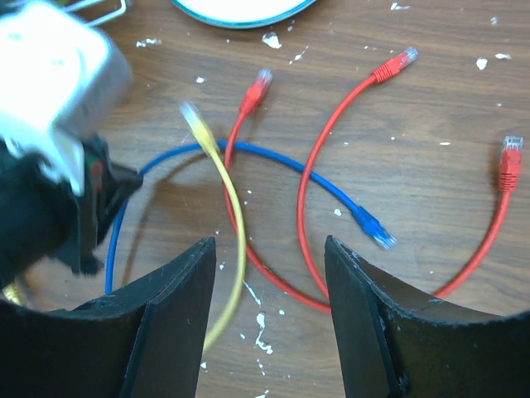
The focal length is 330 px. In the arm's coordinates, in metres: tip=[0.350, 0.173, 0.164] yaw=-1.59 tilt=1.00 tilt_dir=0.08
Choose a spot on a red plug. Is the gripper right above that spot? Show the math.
Red plug: at (254, 94)
Spot straight below the gripper: (295, 243)
Offset right in the picture ≈ -0.035 m
Offset up in the picture ≈ 0.132 m
Picture right, in the arm's axes = (cos(yaw), sin(yaw)) = (cos(-1.59), sin(-1.59)) = (-0.019, -1.000)
Picture up, in the arm's axes = (-sin(yaw), cos(yaw)) = (1.000, -0.019)
Move = offset right × picture right + offset up × picture up = -0.035 × (-0.019, -1.000) + 0.132 × (1.000, -0.019) = (0.133, 0.032) m
New position = tip + move = (0.350, 0.173) + (0.133, 0.032) = (0.483, 0.205) m
Distance to move = √(0.133² + 0.032²) = 0.137 m
Lined up (within 0.02 m)? 0.137 ≥ 0.02, so no
